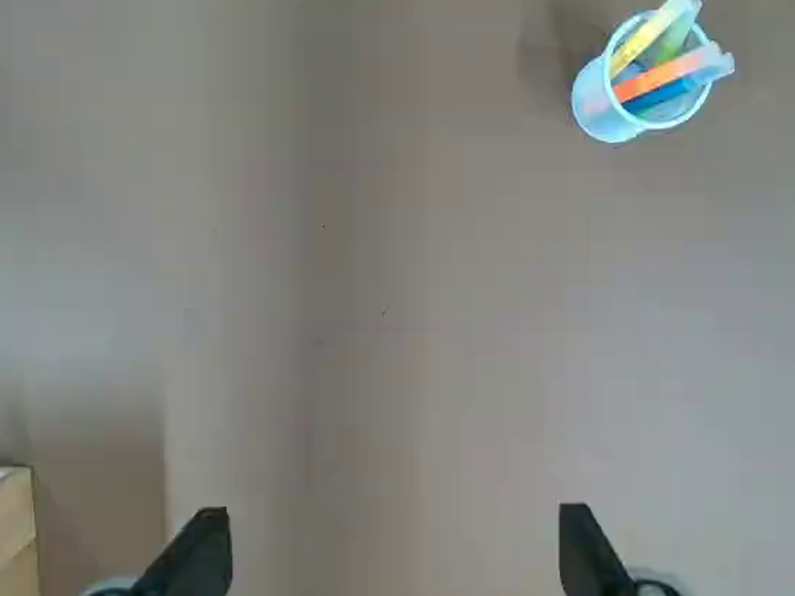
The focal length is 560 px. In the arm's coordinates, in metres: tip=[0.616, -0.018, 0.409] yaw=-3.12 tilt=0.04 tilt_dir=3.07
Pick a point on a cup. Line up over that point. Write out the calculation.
Cup: at (645, 80)
Where the gripper would land: (406, 319)
Gap right in the image ~ 0.202 m
Gap up in the image ~ 0.209 m
Image right, in the arm's axes = (cos(yaw), sin(yaw)) = (cos(-3.12), sin(-3.12)) = (-1.000, -0.022)
Image up, in the arm's axes = (-sin(yaw), cos(yaw)) = (0.022, -1.000)
Move = gap right * image right + gap up * image up = 0.202 * (-1.000, -0.022) + 0.209 * (0.022, -1.000) = (-0.197, -0.213) m
New position = tip + move = (0.616, -0.018) + (-0.197, -0.213) = (0.419, -0.231) m
Length of the move = sqrt((-0.197)**2 + (-0.213)**2) = 0.290 m
Lined up to begin with (within 0.02 m)? 0.290 >= 0.02, so no
